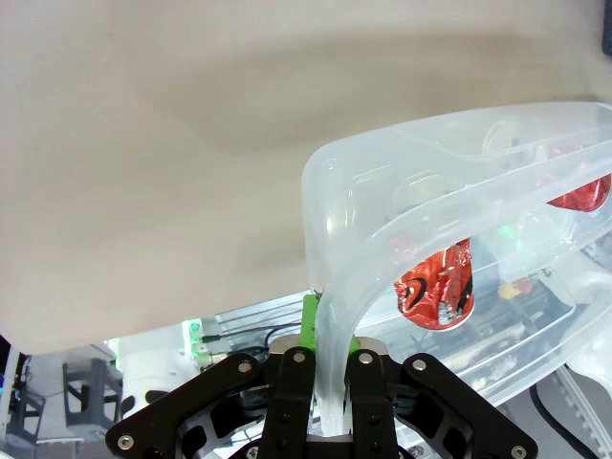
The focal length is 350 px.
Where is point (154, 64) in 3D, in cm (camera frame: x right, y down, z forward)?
(-11.7, -13.1, 22.8)

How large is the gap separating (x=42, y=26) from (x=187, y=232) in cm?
24.2

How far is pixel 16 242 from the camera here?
27.6 cm

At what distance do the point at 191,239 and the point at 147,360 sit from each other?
292 millimetres

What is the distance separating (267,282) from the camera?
1.355 feet

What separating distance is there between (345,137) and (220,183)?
0.12 meters

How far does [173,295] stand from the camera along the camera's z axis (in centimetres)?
38.5

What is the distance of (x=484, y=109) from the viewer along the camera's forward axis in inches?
13.12

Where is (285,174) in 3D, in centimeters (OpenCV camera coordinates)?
(-2.0, -5.7, 32.7)

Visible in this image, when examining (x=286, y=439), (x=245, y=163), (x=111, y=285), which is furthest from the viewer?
(x=111, y=285)

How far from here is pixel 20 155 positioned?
229mm

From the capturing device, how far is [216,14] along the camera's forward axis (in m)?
0.22

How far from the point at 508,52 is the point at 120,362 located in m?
0.72

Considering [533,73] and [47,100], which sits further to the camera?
[533,73]

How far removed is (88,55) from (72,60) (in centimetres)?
1.5

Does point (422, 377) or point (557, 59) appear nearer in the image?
point (422, 377)

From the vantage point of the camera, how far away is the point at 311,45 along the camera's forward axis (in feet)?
0.83

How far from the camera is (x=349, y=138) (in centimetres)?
31.8

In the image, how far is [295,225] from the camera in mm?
369

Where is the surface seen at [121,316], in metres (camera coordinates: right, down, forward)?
(-0.230, 0.103, 0.384)

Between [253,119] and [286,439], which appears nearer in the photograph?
[286,439]

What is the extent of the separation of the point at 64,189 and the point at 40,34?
0.14 meters

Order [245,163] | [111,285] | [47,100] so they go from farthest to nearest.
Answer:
[111,285], [245,163], [47,100]
